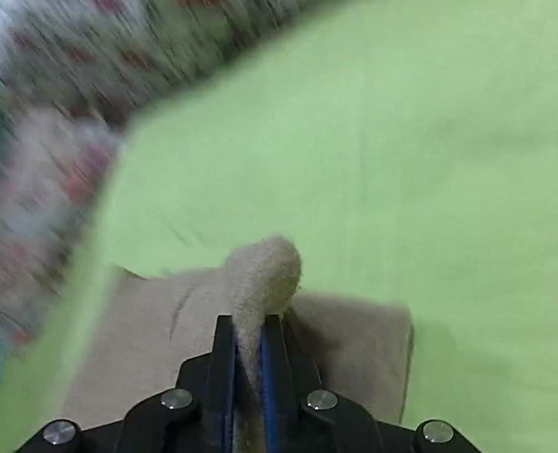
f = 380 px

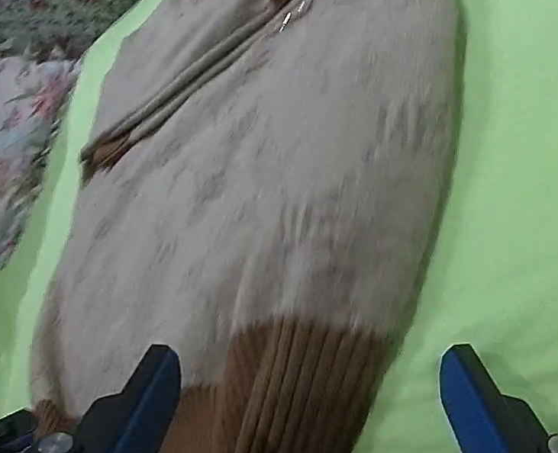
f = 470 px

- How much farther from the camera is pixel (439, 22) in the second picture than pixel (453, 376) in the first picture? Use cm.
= 3.2
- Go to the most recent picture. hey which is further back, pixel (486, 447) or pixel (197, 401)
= pixel (197, 401)
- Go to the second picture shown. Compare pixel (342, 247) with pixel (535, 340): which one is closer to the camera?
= pixel (535, 340)
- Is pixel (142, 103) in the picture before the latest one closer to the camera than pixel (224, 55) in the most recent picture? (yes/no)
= no
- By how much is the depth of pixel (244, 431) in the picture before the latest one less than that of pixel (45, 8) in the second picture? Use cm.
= 64.9
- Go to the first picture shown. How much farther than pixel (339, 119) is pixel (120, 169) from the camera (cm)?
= 24.0
